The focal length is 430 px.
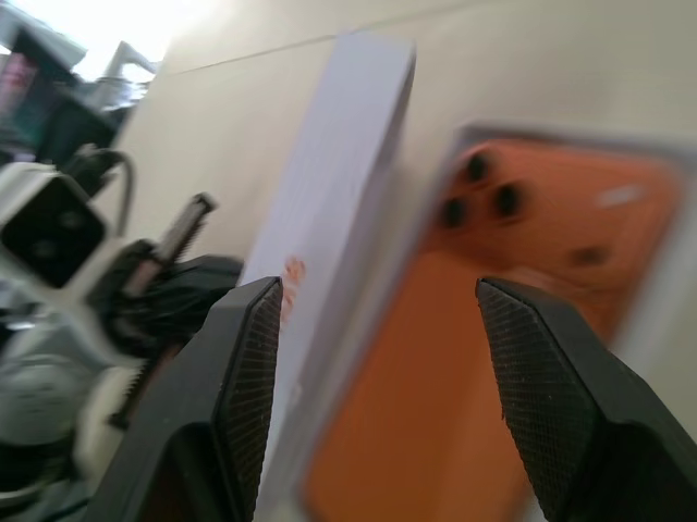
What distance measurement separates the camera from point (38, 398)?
11.83 inches

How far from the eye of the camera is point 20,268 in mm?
187

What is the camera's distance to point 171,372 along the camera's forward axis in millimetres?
64

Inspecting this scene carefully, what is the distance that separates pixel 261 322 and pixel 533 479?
57 mm

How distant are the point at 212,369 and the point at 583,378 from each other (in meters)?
0.05

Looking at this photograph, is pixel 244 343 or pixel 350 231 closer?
pixel 244 343

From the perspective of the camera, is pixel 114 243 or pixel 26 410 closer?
pixel 114 243

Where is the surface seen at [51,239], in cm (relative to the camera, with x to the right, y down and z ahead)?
(-13.3, -1.0, 19.4)

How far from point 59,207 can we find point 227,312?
0.17 metres

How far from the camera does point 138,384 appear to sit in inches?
8.24

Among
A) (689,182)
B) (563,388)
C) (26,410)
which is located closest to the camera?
(563,388)

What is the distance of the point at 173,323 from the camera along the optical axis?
0.21m

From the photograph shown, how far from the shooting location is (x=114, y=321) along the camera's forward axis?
0.22 meters

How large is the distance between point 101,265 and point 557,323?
0.21 meters

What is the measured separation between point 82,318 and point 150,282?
3.6 cm

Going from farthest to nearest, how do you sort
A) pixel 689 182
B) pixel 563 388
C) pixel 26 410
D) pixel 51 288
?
pixel 26 410 → pixel 51 288 → pixel 689 182 → pixel 563 388

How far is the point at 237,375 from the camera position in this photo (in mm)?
64

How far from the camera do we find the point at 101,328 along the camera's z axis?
0.21m

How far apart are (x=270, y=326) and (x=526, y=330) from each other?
50 mm

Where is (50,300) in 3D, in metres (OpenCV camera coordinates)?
(-0.138, 0.019, 0.201)

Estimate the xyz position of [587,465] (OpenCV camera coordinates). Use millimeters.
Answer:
(36, 30, 62)

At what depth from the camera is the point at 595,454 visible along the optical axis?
61mm

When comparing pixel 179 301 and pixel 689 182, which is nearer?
pixel 689 182
